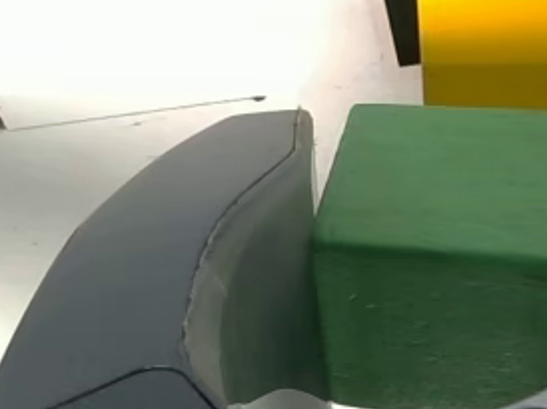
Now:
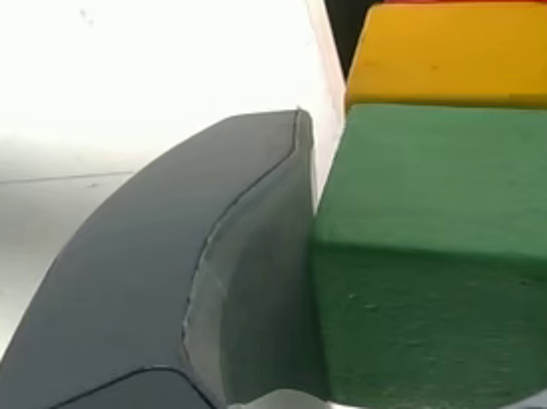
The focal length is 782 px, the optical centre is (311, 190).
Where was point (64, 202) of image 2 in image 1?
[106, 146]
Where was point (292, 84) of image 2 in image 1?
[334, 9]
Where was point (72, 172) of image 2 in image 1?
[115, 111]
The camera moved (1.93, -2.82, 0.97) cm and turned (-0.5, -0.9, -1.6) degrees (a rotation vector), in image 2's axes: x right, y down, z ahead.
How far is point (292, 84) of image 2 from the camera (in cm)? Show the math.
Same point in image 1: (334, 9)
Lens distortion: small
With the camera's turn undone = (334, 9) rotated by (0.5, 0.9, 1.6) degrees = (352, 3)
Disparity in y = 3 - 84 = -81 px
Pixels from centre = 3 - 190 = -187 px
Depth = (focal length · move down - pixels from centre · move ahead) / disparity = (782 · (-2.82) - (-187) · 0.97) / (-81) = (-2205.24 - (-181.39)) / (-81) = -2023.85 / (-81) = 25.0 cm
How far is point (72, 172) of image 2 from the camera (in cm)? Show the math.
Same point in image 1: (115, 111)
Lens distortion: small
With the camera's turn undone = (115, 111) rotated by (0.5, 0.9, 1.6) degrees = (130, 99)
Disparity in y = 99 - 172 = -73 px
Pixels from centre = 99 - 190 = -91 px
Depth = (focal length · move down - pixels from centre · move ahead) / disparity = (782 · (-2.82) - (-91) · 0.97) / (-73) = (-2205.24 - (-88.27)) / (-73) = -2116.97 / (-73) = 29.0 cm
